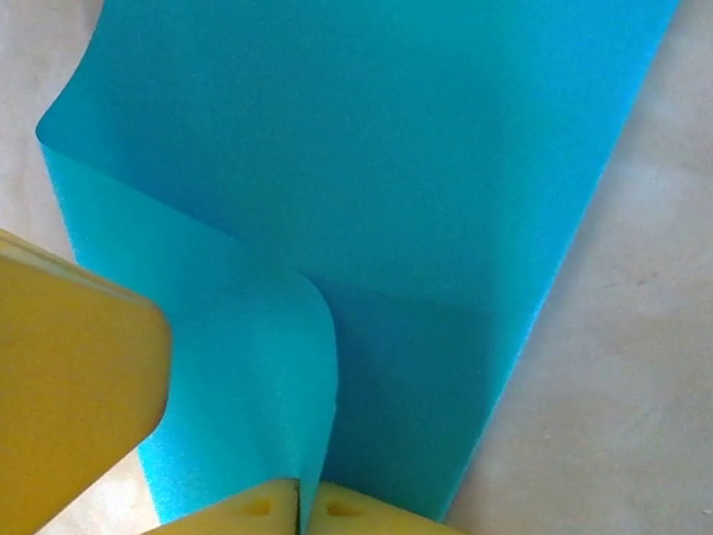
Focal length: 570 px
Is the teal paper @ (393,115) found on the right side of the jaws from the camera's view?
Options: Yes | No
Yes
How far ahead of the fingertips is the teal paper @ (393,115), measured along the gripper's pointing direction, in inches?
0.6 inches
